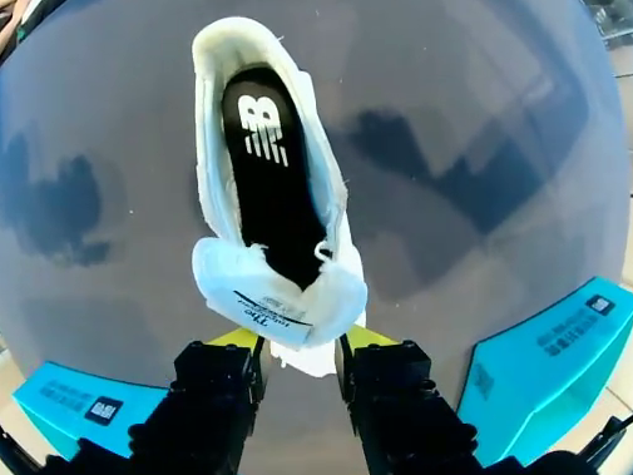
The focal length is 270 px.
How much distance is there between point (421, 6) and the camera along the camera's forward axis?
0.194 m

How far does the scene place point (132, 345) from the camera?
26.7 centimetres

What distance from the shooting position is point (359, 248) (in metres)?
0.251

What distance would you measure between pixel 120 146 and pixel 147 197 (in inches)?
2.68

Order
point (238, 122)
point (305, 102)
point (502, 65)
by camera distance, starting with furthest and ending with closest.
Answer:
1. point (502, 65)
2. point (238, 122)
3. point (305, 102)

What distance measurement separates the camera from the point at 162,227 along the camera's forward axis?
0.236m

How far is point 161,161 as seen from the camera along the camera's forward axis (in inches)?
8.71

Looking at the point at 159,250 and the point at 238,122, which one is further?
the point at 159,250

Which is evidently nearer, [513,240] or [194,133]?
[194,133]

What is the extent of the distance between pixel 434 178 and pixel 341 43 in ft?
0.531

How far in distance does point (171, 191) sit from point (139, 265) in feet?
0.308

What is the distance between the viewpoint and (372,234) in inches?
9.79

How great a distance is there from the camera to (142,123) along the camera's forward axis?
0.690 ft

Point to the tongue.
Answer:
[277, 305]

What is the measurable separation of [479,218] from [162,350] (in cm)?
40.3

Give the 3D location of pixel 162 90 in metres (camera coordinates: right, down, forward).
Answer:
(-0.155, -0.146, 0.204)

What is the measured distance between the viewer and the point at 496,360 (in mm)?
253

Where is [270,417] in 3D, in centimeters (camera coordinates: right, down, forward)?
(-6.0, 25.1, 30.0)
